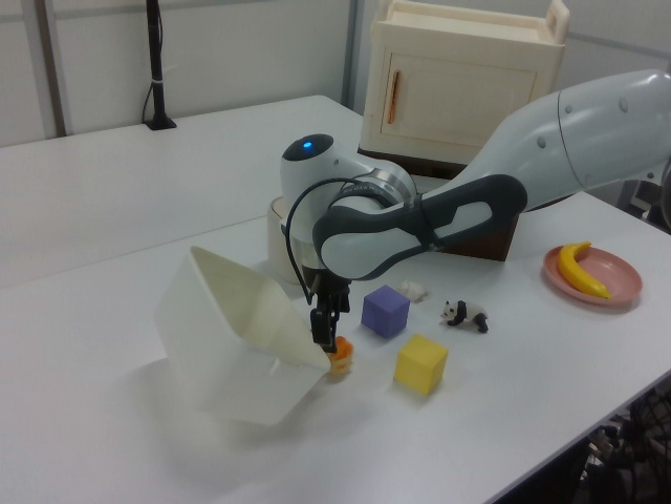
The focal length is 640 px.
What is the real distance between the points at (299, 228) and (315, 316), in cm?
14.1
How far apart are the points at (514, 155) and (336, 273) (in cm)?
24.8
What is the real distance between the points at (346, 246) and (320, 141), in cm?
16.0
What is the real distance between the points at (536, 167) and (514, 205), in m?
0.04
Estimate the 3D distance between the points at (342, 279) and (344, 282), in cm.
0.8
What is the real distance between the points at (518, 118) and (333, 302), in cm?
40.3
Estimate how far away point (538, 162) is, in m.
0.66
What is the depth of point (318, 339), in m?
0.96
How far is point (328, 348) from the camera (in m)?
0.99
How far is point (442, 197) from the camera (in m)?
0.69
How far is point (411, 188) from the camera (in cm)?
82.3
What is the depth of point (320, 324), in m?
0.94
